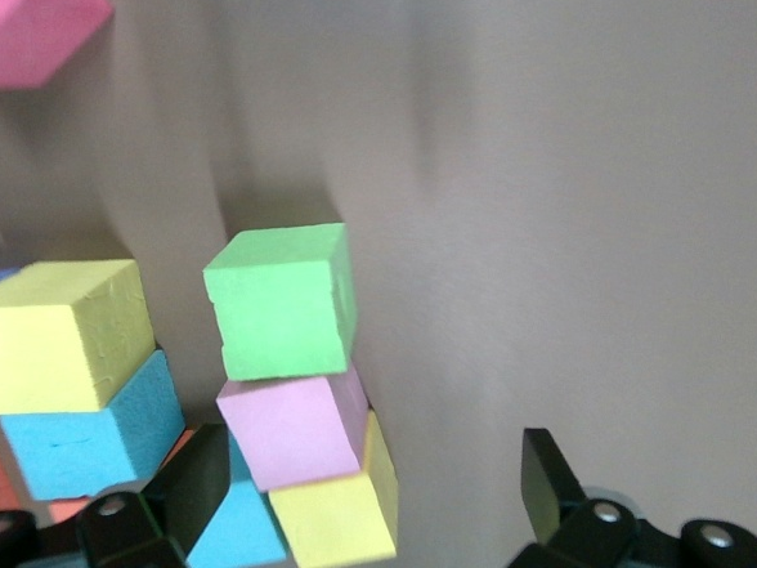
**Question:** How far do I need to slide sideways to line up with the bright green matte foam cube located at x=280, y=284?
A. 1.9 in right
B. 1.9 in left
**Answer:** B. 1.9 in left

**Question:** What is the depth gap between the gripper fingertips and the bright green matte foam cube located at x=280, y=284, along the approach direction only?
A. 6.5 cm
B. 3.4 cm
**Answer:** A. 6.5 cm

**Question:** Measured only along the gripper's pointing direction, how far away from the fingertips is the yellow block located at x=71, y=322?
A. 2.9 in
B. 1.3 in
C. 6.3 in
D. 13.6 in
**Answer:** A. 2.9 in

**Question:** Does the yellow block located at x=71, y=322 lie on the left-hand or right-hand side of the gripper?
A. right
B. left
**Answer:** B. left

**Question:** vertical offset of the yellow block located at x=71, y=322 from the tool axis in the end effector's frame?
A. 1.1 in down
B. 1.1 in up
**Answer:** B. 1.1 in up

